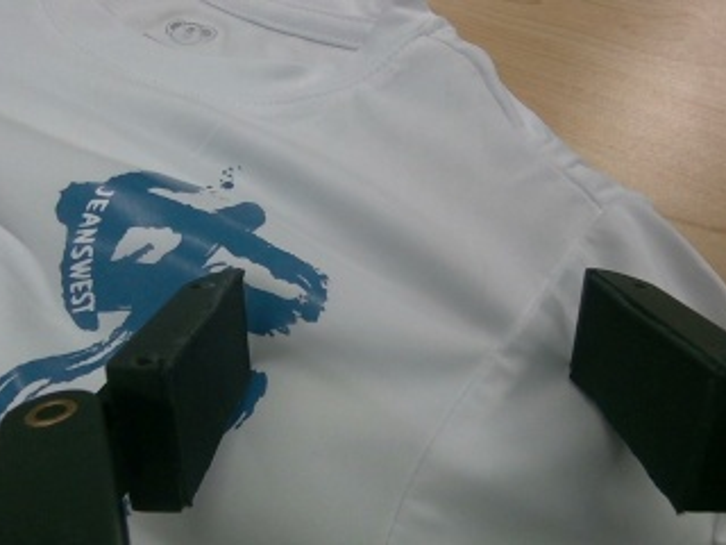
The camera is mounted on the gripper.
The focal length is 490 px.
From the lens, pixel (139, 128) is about 139 millimetres away.
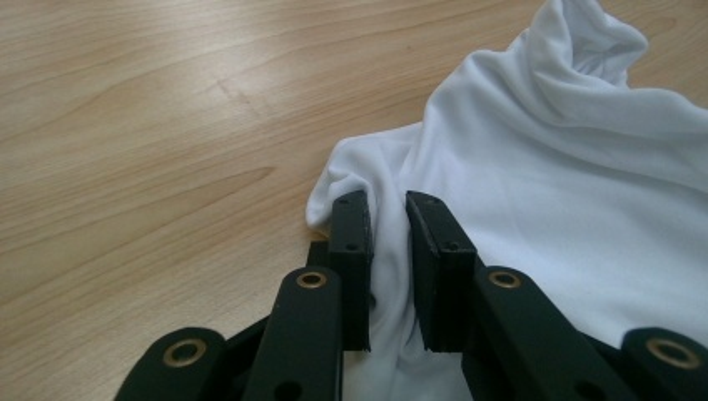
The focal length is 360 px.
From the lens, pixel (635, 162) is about 134 millimetres away.
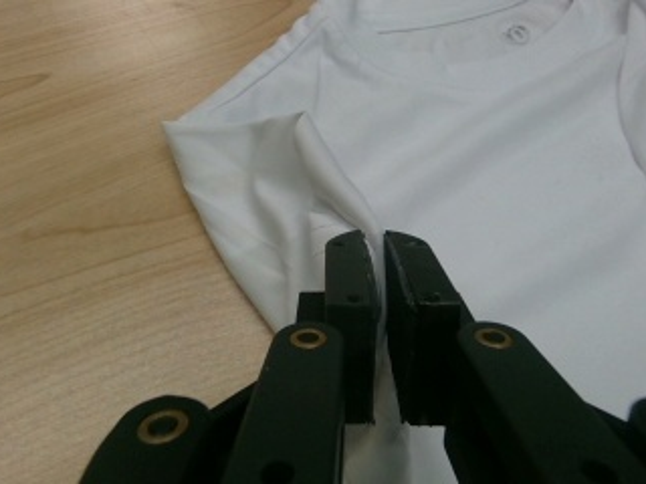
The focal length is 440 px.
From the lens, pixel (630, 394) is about 120 millimetres away.
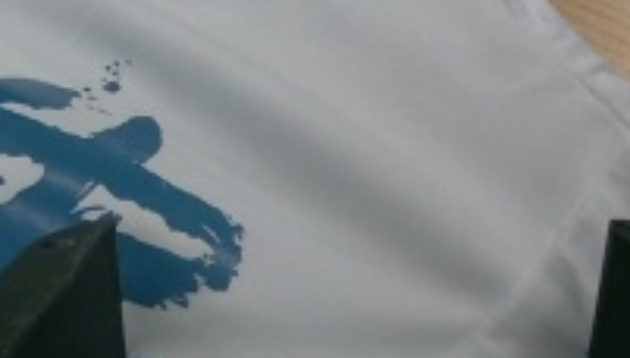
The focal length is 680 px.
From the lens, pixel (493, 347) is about 93 millimetres away.
